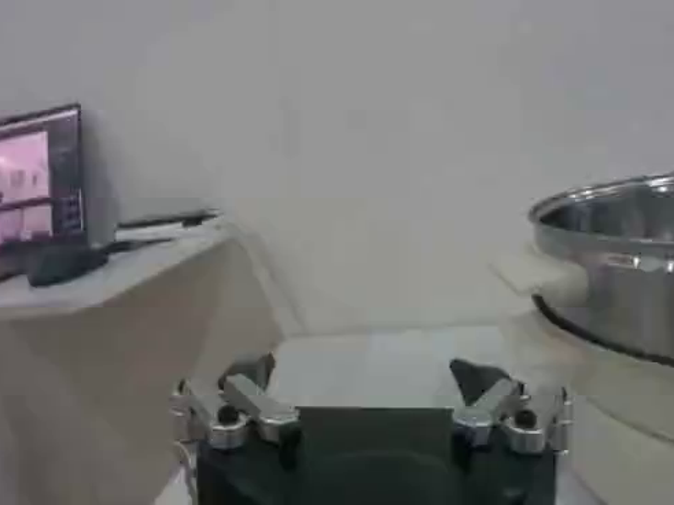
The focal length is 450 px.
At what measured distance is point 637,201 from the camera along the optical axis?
0.435m

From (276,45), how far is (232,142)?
0.559 feet

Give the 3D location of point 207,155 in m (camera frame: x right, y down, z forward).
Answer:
(-0.224, -0.168, 0.789)

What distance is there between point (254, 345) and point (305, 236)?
0.753 ft

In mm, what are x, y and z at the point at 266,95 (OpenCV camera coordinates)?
(-113, -253, 728)

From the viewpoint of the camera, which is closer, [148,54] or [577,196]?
[577,196]

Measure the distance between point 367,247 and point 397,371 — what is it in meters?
0.218

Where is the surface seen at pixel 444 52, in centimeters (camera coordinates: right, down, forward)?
(15.0, -28.0, 63.1)

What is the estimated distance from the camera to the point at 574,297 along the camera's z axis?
1.023 feet

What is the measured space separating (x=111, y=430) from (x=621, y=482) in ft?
3.159

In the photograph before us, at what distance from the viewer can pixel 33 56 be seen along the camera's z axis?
0.837 meters

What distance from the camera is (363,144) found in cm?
70.2

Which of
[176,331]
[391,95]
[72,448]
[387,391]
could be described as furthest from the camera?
[72,448]

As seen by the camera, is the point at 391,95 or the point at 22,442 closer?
the point at 391,95

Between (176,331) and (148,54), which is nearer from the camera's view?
(148,54)

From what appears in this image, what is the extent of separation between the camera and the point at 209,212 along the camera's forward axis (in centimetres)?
77.1

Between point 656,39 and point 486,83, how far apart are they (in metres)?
0.203

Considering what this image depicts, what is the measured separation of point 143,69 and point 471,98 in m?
0.552

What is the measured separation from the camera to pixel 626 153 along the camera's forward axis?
0.593 metres

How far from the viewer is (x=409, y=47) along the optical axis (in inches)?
25.31

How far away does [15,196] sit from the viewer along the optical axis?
0.856m

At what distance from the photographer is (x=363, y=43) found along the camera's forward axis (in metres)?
0.661

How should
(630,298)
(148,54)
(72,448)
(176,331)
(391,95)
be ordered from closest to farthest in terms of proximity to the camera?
(630,298) → (391,95) → (148,54) → (176,331) → (72,448)
